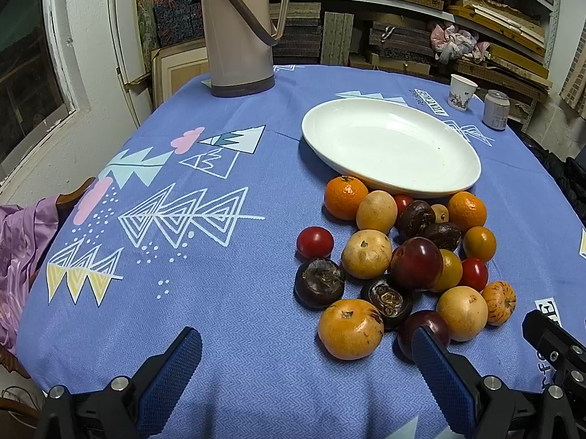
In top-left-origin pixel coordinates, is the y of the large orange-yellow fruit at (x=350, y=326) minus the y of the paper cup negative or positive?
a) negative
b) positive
b

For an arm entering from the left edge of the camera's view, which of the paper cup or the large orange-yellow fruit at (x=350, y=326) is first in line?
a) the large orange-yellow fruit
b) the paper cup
a

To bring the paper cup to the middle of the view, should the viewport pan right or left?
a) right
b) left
a

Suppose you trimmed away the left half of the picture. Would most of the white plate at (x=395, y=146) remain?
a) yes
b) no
a

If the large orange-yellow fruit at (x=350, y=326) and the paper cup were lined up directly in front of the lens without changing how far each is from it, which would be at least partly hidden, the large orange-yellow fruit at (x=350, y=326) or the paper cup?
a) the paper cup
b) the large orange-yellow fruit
a

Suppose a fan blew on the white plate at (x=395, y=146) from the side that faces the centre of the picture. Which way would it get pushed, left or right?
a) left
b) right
b

